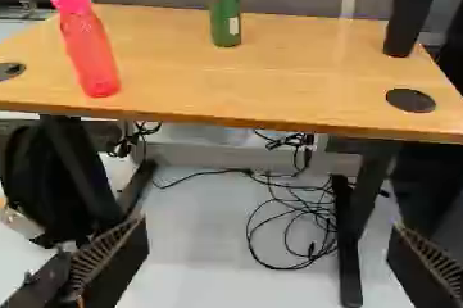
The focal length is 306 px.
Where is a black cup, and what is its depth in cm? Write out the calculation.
Location: (411, 17)
Edges: (392, 11), (425, 19)
Apparent size = sqrt((425 - 392)**2 + (19 - 11)**2) = 34 px
Physical size ~ 7.7 cm
Distance = focal length * physical size / apparent size = 306 * 7.7 / 34 = 69.3 cm
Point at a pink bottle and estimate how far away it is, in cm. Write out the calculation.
Location: (90, 50)
Edges: (66, 49), (107, 34)
Apparent size = sqrt((107 - 66)**2 + (49 - 34)**2) = 44 px
Physical size ~ 7.3 cm
Distance = focal length * physical size / apparent size = 306 * 7.3 / 44 = 50.8 cm
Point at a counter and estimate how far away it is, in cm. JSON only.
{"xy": [256, 83], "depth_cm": 64.0}
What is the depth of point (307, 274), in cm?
103.0
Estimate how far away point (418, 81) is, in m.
0.67
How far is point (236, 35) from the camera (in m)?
0.76
